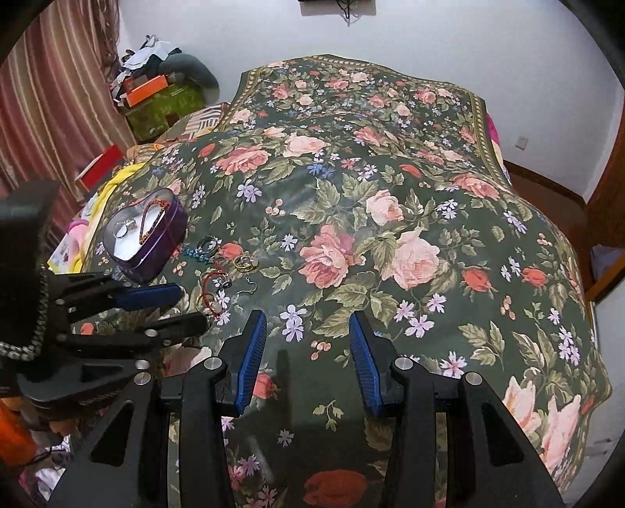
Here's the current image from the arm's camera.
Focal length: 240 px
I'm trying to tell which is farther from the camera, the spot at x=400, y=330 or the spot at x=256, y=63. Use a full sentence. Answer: Depth comparison of the spot at x=400, y=330 and the spot at x=256, y=63: the farther is the spot at x=256, y=63.
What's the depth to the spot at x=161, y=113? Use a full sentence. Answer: Along the camera's viewing axis, the spot at x=161, y=113 is 44.2 inches out.
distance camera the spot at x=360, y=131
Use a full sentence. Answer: The depth of the spot at x=360, y=131 is 13.7 inches.
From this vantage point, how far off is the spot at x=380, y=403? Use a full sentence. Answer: In camera coordinates, the spot at x=380, y=403 has a depth of 2.5 inches.
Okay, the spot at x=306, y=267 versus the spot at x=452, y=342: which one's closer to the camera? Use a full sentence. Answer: For the spot at x=306, y=267 versus the spot at x=452, y=342, closer to the camera is the spot at x=452, y=342.
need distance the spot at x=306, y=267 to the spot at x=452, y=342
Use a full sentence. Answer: The real-world distance between the spot at x=306, y=267 and the spot at x=452, y=342 is approximately 5.0 inches.
